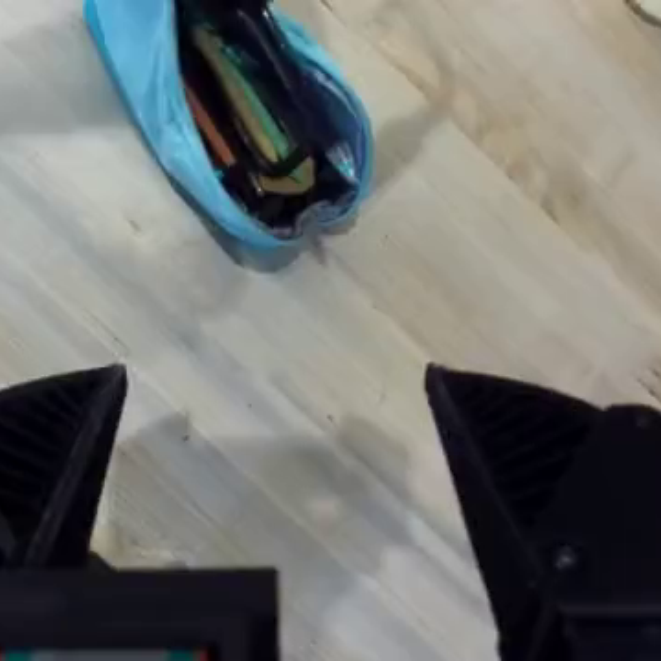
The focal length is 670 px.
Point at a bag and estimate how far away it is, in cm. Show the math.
Location: (153, 136)
Edges: (152, 155), (319, 44)
Size in the image = sqrt((319 - 152)^2 + (155 - 44)^2) = 201 px
Physical size ≈ 11.2 cm
Distance from the camera = focal length * physical size / size in the image = 670 * 11.2 / 201 = 37.3 cm
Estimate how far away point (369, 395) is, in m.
0.46
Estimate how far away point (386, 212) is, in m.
0.47
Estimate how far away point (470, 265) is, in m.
0.47
